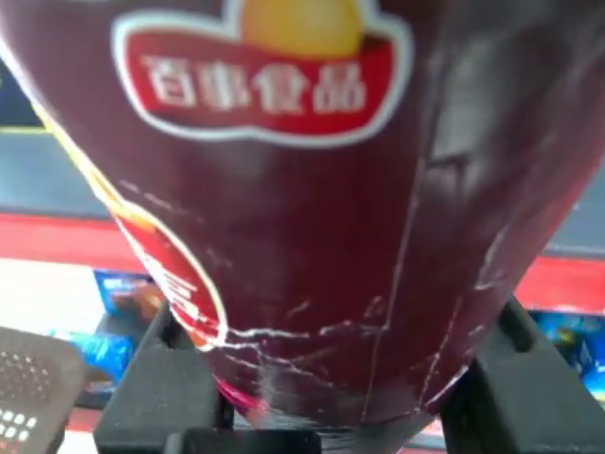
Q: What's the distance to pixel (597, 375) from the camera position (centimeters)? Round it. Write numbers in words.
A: Fifty-eight centimetres.
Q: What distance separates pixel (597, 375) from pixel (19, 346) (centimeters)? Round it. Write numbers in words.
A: Sixty-two centimetres.
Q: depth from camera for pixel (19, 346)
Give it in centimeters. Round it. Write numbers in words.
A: Thirty-three centimetres.
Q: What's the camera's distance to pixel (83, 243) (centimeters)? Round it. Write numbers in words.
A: Thirty-five centimetres.
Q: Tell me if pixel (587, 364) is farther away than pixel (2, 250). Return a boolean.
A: True
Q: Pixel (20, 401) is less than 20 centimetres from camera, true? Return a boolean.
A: False
